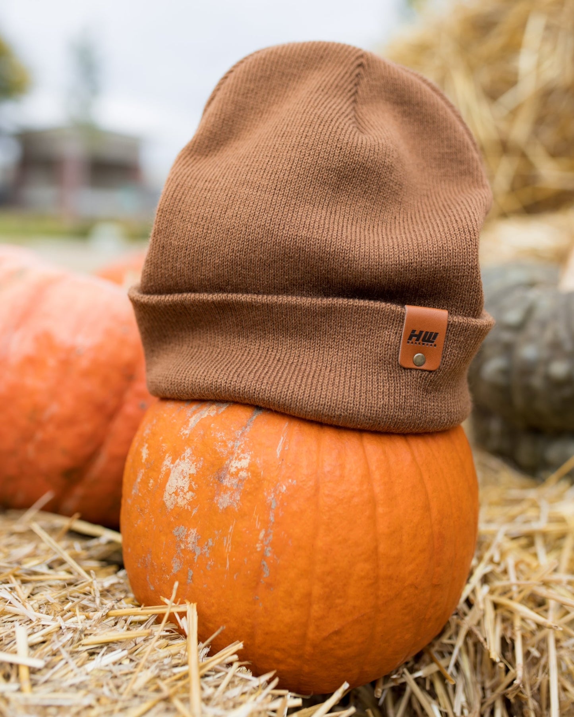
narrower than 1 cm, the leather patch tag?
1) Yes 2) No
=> 2
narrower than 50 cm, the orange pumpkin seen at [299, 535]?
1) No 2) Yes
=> 2
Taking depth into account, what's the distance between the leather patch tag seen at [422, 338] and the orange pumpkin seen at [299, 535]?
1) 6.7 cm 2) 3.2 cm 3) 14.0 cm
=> 3
